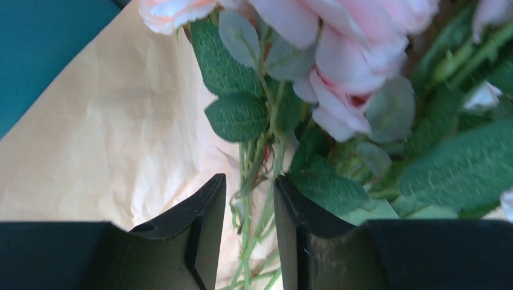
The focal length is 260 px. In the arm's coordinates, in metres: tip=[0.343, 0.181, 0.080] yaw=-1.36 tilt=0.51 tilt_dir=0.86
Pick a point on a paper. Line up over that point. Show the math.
Paper: at (112, 149)
Spot straight below the gripper: (257, 164)
Offset right in the picture: about -0.110 m
Offset up in the picture: about -0.005 m (measured parallel to the ground, though from here the point appears above the landing spot)
Picture right, in the arm's axes = (cos(yaw), sin(yaw)) = (cos(-1.36), sin(-1.36)) = (0.209, -0.978)
Picture up, in the arm's axes = (-sin(yaw), cos(yaw)) = (0.978, 0.209)
Move = offset right * picture right + offset up * picture up = -0.110 * (0.209, -0.978) + (-0.005) * (0.978, 0.209) = (-0.028, 0.107) m
New position = tip + move = (0.343, 0.181) + (-0.028, 0.107) = (0.315, 0.288) m
Length of the move = sqrt((-0.028)^2 + 0.107^2) = 0.111 m
Already lined up (within 0.02 m)? 0.111 >= 0.02, so no
